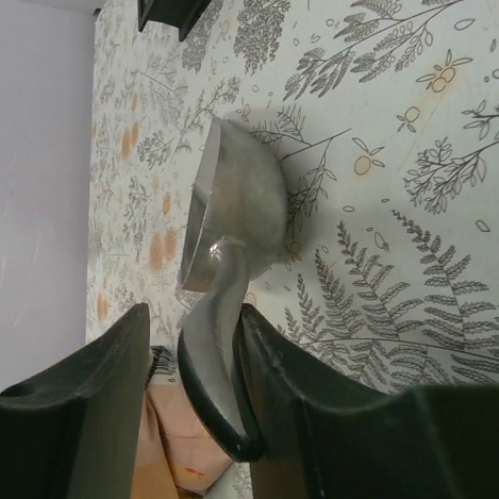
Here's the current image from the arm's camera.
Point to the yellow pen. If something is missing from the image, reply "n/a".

n/a

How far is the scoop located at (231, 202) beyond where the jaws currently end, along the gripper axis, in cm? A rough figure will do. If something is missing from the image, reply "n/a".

To be level with the scoop located at (231, 202), the gripper must still advance 6 centimetres.

